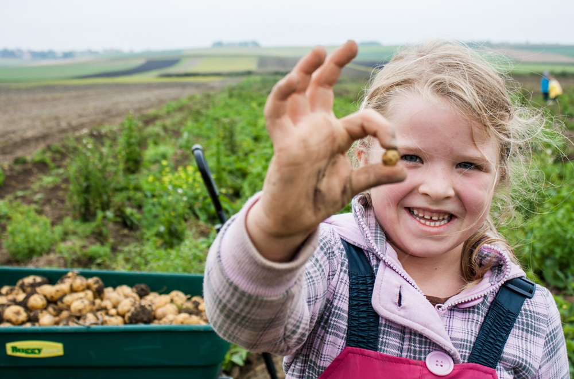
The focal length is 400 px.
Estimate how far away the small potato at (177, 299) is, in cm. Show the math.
Edges: (171, 291), (184, 303)
Actual size ≈ 11.5 cm
Size in the image = √((184 − 171)² + (303 − 291)²) = 18 px
Depth = focal length × actual size / size in the image = 400 × 11.5 / 18 = 255.6 cm
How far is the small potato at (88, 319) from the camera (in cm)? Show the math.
Edges: (79, 322), (100, 319)
Actual size ≈ 12.9 cm
Size in the image = √((100 − 79)² + (322 − 319)²) = 21 px
Depth = focal length × actual size / size in the image = 400 × 12.9 / 21 = 245.7 cm
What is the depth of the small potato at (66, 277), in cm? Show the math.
Edges: (57, 283), (76, 271)
Actual size ≈ 14.8 cm
Size in the image = √((76 − 57)² + (283 − 271)²) = 22 px
Depth = focal length × actual size / size in the image = 400 × 14.8 / 22 = 269.1 cm
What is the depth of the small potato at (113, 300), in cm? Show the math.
Edges: (106, 293), (119, 303)
Actual size ≈ 10.2 cm
Size in the image = √((119 − 106)² + (303 − 293)²) = 16 px
Depth = focal length × actual size / size in the image = 400 × 10.2 / 16 = 255.0 cm
